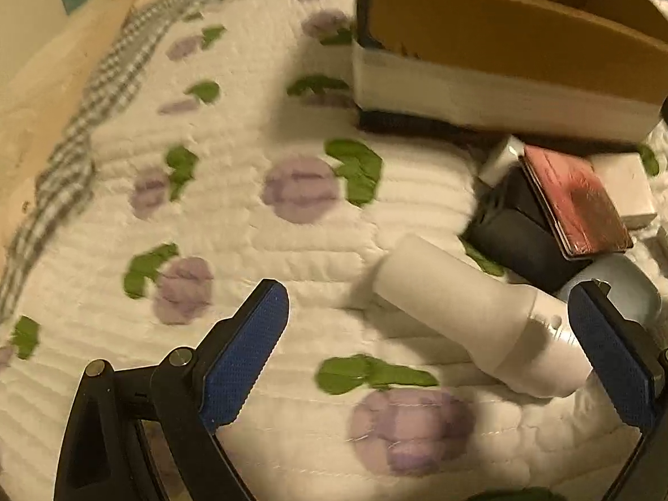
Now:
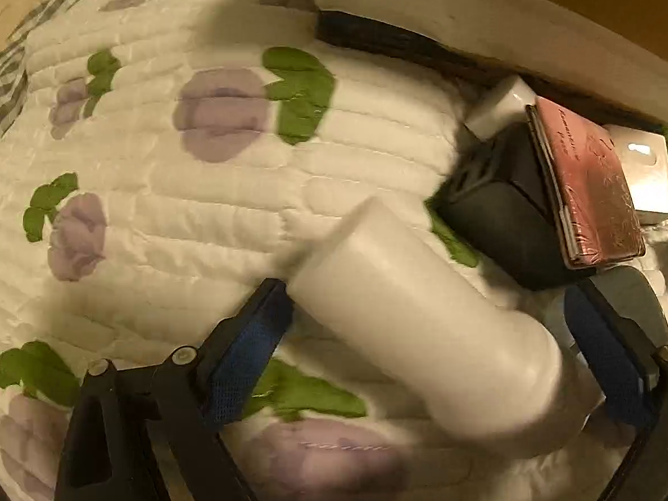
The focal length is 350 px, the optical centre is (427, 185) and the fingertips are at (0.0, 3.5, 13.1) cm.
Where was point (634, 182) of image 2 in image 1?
[616, 194]
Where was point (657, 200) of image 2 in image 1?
[640, 205]
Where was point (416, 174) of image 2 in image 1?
[450, 217]
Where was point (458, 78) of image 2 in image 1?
[468, 144]
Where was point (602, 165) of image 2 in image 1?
[584, 186]
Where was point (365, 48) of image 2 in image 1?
[397, 133]
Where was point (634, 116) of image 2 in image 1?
[610, 144]
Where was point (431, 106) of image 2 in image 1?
[452, 168]
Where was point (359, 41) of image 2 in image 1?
[392, 128]
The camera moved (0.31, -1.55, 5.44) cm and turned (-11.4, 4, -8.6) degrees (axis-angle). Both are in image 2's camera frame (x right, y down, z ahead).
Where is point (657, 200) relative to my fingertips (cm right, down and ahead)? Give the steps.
In image 1: (640, 205)
Lens distortion: too large to triangulate
Estimated depth ≈ 16.0 cm
Right of the camera ≈ 12.5 cm
Down from the camera ≈ 0.8 cm
From the fingertips = (right, down, depth) - fingertips = (12.5, 0.8, 16.0) - (0.0, 3.5, 13.1) = (12.5, -2.7, 2.9) cm
Between the fingers? no
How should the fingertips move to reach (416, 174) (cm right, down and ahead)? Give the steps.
In image 1: (450, 217)
Lens distortion: small
Without the rotation = (450, 217) rotated by (11.4, -4, 8.6) degrees = (426, 149)
Parallax in y = 149 - 174 = -25 px
Pixels from centre = 149 - 185 = -36 px
Depth = (focal length × move down - pixels from centre × move ahead) / parallax = (350 × (-1.55) - (-36) × 5.44) / (-25) = (-542.5 - (-195.84)) / (-25) = -346.66 / (-25) = 13.9 cm
Right of the camera = (x - centre x) × depth / focal length = (416 - 427) × 13.9 / 350 = -0.4 cm
Down from the camera = (y - centre y) × depth / focal length = (174 - 185) × 13.9 / 350 = -0.4 cm
From the fingertips = (right, down, depth) - fingertips = (-0.4, -0.4, 13.9) - (0.0, 3.5, 13.1) = (-0.4, -3.9, 0.8) cm
Between the fingers? no
